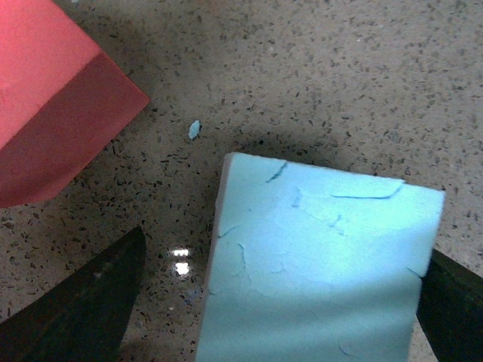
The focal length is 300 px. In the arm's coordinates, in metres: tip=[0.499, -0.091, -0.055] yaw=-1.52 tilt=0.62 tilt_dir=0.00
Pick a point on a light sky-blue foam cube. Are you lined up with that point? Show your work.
Light sky-blue foam cube: at (317, 264)
Where the gripper would land if lowered vertically: (271, 240)
Offset right in the picture ≈ 0.008 m
Offset up in the picture ≈ -0.004 m
Picture right, in the arm's axes = (cos(yaw), sin(yaw)) = (cos(-1.52), sin(-1.52)) = (0.051, -0.999)
Picture up, in the arm's axes = (-sin(yaw), cos(yaw)) = (0.999, 0.051)
Move = offset right × picture right + offset up × picture up = 0.008 × (0.051, -0.999) + (-0.004) × (0.999, 0.051) = (-0.004, -0.008) m
New position = tip + move = (0.499, -0.091) + (-0.004, -0.008) = (0.495, -0.099) m
Length of the move = √((-0.004)² + (-0.008)²) = 0.009 m
Lined up (within 0.02 m)? 0.009 < 0.02, so yes
